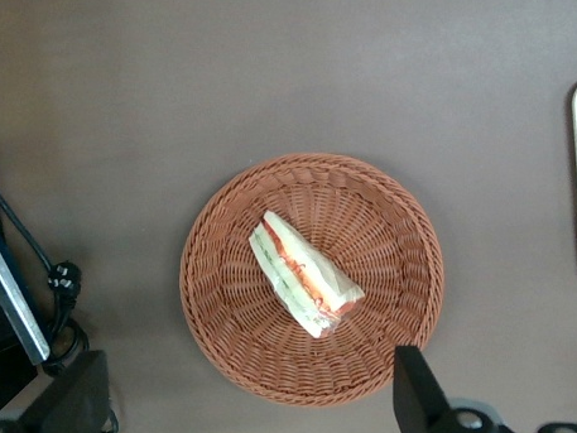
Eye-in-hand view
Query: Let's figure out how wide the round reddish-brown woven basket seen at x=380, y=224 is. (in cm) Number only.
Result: 29.4
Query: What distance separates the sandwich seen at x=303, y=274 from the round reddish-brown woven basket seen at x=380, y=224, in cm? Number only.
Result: 12.9
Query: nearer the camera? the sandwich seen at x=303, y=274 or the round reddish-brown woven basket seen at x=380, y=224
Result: sandwich
